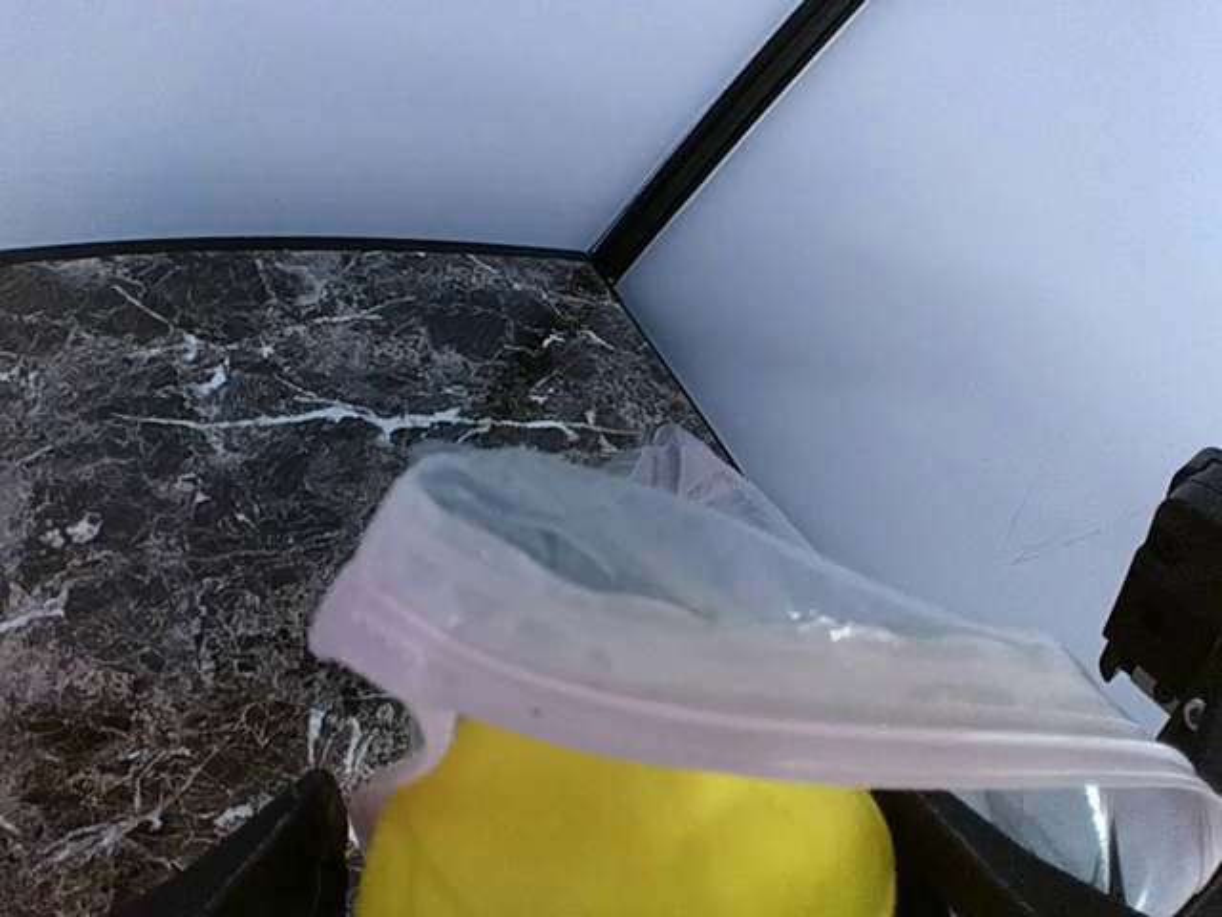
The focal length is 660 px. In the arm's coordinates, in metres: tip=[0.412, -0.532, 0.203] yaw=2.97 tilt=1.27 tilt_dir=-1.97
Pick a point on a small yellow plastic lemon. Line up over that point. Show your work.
Small yellow plastic lemon: at (520, 830)
Spot straight below the gripper: (610, 808)
Error right in the picture: about -0.021 m
Error up in the picture: about -0.009 m
Picture right, in the arm's axes = (cos(yaw), sin(yaw)) = (cos(2.97), sin(2.97)) = (-0.985, 0.171)
Picture up, in the arm's axes = (-sin(yaw), cos(yaw)) = (-0.171, -0.985)
Move = error right * picture right + error up * picture up = -0.021 * (-0.985, 0.171) + (-0.009) * (-0.171, -0.985) = (0.022, 0.005) m
Target = tip + move = (0.412, -0.532) + (0.022, 0.005) = (0.434, -0.527) m
Distance to move = sqrt(0.022^2 + 0.005^2) = 0.023 m
Lined up to begin with (within 0.02 m)? 0.023 >= 0.02, so no
